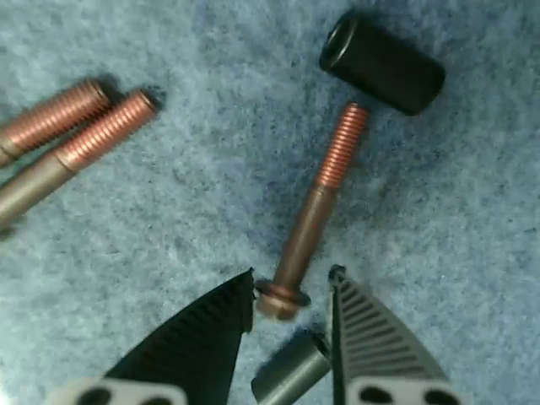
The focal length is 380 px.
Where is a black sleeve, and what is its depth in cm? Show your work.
Position in the image: (383, 61)
Opposite edges: (329, 34), (437, 93)
Apparent size = √((437 - 329)² + (93 - 34)²) = 123 px
True size ≈ 3.5 cm
Distance = focal length × true size / apparent size = 380 × 3.5 / 123 = 10.8 cm
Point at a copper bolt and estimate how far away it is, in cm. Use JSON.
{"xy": [313, 222], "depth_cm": 12.5}
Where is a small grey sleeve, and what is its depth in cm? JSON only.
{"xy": [292, 380], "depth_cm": 15.5}
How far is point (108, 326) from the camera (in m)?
0.142
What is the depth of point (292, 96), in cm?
11.7
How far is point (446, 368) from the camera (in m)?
0.201
